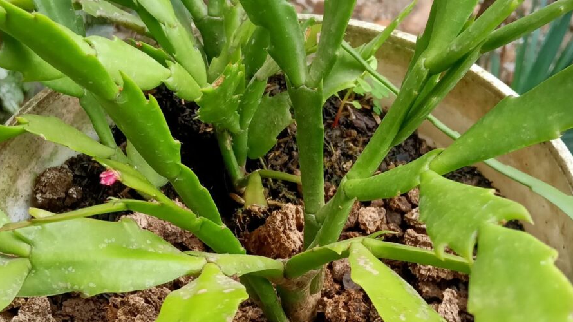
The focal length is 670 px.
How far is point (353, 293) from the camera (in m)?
0.240
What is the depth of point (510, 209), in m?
0.133
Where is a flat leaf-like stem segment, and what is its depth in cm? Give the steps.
Location: (100, 258)
Opposite edges: (29, 257), (205, 261)
Apparent size = √((205 − 29)² + (261 − 257)²) = 176 px
Actual size ≈ 4.2 cm
Depth = focal length × actual size / apparent size = 670 × 4.2 / 176 = 16.0 cm
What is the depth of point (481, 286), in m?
0.129
